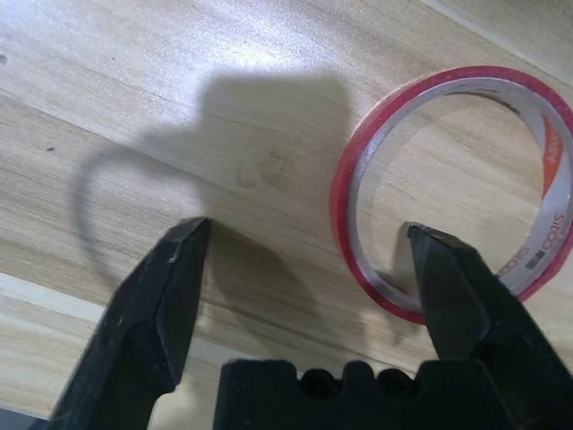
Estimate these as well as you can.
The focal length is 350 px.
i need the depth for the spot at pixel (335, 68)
11.7 centimetres
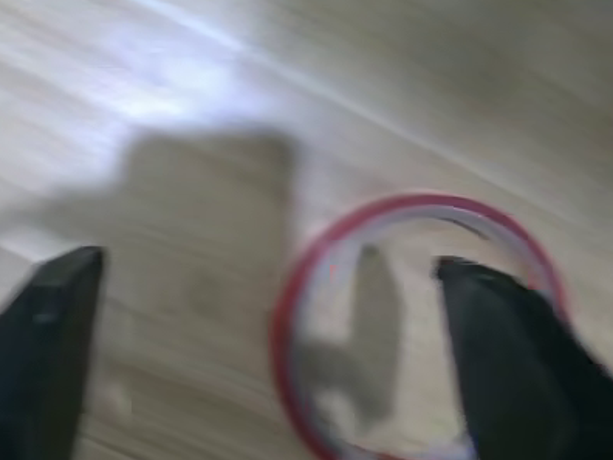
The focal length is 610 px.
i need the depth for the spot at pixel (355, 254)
18.7 centimetres
